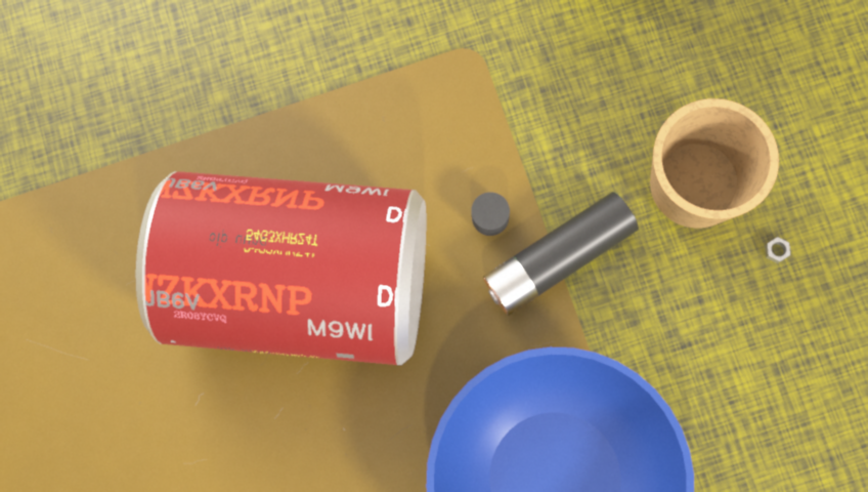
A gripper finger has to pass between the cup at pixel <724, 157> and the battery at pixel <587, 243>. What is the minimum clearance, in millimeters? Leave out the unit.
14
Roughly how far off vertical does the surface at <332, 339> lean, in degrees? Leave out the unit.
33
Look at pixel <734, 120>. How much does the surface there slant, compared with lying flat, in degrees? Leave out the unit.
83
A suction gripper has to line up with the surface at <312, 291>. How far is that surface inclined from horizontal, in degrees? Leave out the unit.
24
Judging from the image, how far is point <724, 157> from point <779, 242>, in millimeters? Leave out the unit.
46
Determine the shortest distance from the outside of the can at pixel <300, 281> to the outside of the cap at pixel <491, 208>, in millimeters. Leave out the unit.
21
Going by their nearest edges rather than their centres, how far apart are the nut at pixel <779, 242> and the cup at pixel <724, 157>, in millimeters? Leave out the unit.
20
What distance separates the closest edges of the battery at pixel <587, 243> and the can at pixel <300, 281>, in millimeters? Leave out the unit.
27
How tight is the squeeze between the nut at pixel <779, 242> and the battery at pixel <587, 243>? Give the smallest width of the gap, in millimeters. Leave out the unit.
59
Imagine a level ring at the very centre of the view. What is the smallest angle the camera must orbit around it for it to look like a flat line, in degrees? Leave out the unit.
79
